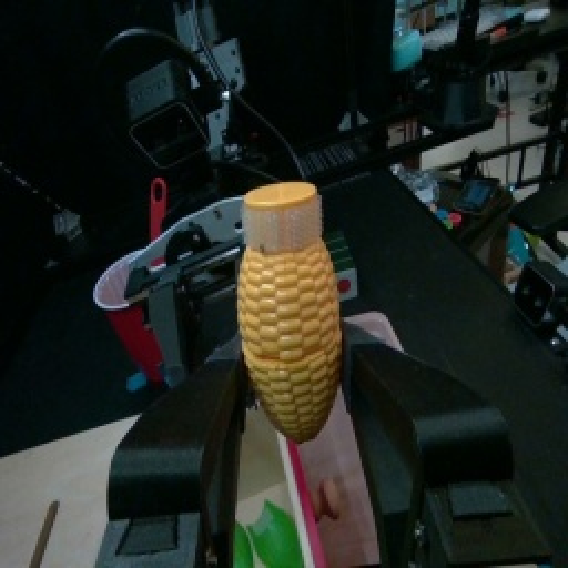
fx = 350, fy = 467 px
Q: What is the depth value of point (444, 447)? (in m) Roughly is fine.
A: 0.07
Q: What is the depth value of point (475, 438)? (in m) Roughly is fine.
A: 0.07
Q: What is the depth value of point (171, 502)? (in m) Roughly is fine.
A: 0.07
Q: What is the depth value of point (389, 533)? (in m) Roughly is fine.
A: 0.10
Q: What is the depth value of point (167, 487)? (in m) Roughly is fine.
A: 0.07
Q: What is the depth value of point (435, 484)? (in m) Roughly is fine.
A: 0.07
